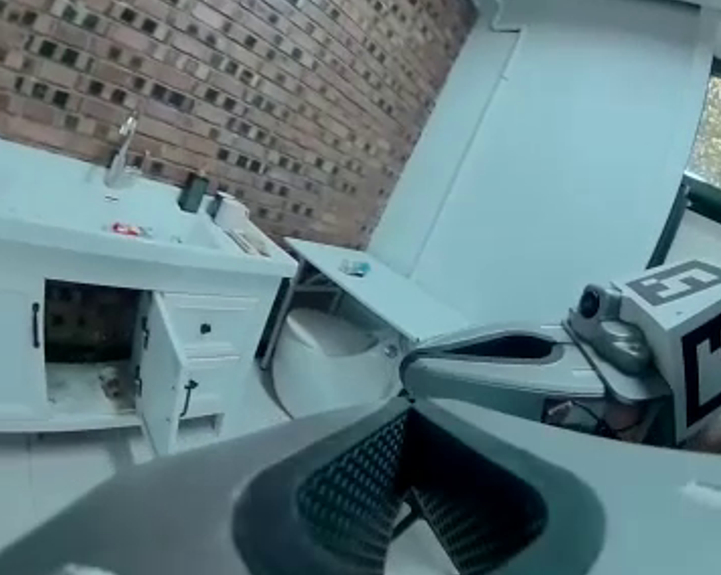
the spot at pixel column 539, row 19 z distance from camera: 115.8 cm
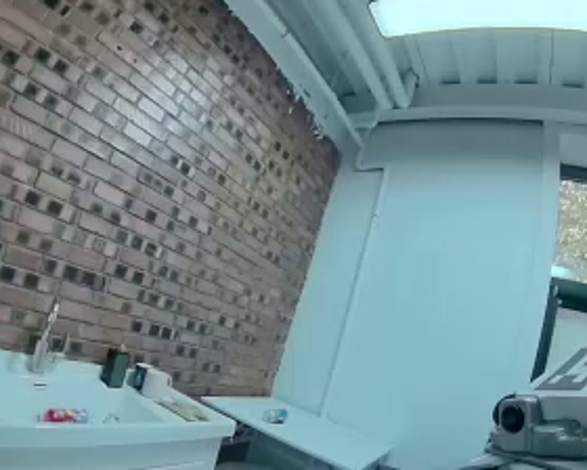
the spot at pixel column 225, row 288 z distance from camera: 151.5 cm
